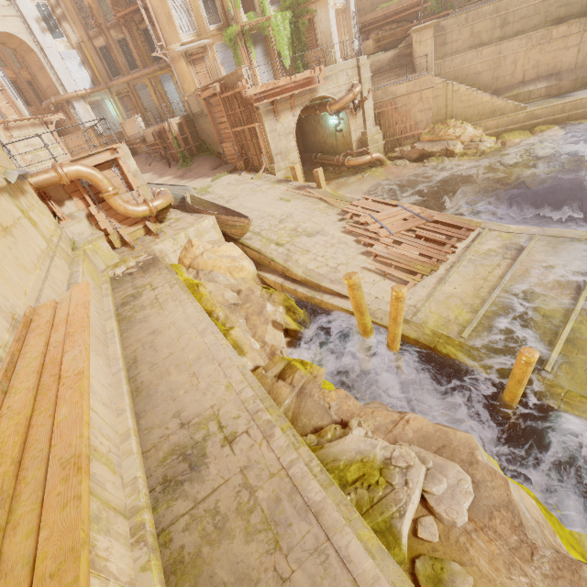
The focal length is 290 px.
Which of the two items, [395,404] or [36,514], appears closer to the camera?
[36,514]

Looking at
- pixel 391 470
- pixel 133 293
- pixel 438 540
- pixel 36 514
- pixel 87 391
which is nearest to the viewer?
pixel 36 514

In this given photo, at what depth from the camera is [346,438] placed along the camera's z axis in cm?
458

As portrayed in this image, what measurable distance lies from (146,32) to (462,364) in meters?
39.2

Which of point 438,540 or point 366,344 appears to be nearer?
point 438,540

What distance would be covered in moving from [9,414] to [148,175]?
25.5m

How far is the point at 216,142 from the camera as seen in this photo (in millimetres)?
21672

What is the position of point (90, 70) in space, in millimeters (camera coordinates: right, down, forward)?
(-20863, -22935, 30141)

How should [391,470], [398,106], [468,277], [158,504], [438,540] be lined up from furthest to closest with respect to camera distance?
[398,106] > [468,277] > [391,470] > [438,540] > [158,504]

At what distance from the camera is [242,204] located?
52.1ft

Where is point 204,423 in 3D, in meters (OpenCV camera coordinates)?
(-1.21, 1.75, 3.96)

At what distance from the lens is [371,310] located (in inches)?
345

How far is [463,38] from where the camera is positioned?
18984 mm

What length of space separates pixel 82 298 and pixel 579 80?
29.1m

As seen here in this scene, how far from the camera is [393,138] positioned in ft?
66.9

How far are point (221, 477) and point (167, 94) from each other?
38.3 meters

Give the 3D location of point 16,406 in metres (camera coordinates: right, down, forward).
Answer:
(-2.24, 0.91, 2.37)

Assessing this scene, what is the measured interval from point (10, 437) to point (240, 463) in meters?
2.12

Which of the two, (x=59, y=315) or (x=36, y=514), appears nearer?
(x=36, y=514)

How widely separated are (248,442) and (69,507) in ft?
7.25

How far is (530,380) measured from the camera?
20.3 feet

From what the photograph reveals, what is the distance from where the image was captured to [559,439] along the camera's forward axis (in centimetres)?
602

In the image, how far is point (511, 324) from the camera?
7.41 metres
